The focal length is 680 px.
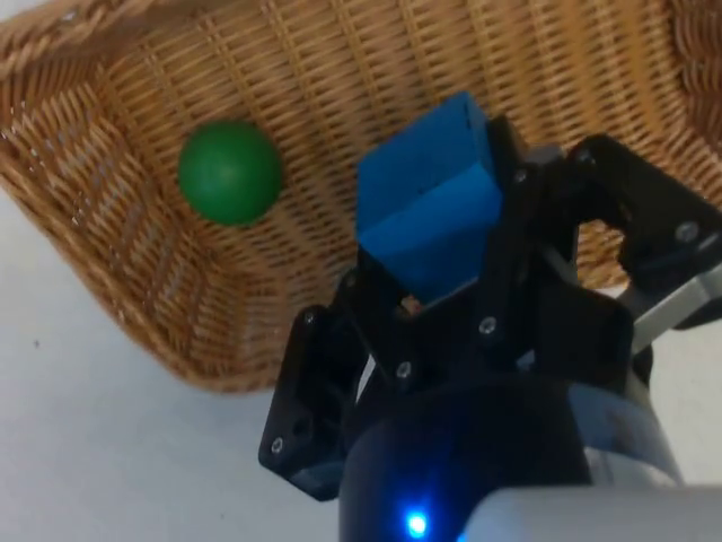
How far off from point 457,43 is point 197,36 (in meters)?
0.11

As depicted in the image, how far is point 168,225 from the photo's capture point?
32.9 centimetres

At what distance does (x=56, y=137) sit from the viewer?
0.28 meters

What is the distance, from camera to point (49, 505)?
48.7cm

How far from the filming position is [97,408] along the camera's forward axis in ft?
1.41

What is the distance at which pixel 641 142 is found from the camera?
0.32m

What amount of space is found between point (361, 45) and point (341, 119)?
3.3 centimetres

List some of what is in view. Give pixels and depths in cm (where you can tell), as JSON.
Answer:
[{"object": "block", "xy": [428, 215]}, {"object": "ball", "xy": [231, 171], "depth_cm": 27.7}, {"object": "basket", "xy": [123, 281], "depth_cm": 30.4}]

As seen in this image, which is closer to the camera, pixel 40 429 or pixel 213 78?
pixel 213 78

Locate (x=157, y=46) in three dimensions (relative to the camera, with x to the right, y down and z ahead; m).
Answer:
(-0.086, -0.099, 0.288)

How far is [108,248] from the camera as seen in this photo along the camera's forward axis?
299 millimetres

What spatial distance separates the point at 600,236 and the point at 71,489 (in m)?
0.39

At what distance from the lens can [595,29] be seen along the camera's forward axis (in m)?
0.29

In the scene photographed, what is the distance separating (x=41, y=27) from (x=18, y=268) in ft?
0.56

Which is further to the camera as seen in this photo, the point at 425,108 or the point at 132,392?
the point at 132,392

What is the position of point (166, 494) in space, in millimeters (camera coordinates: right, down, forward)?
(-137, 147, 482)

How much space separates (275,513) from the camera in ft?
1.63

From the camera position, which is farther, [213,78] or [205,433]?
[205,433]
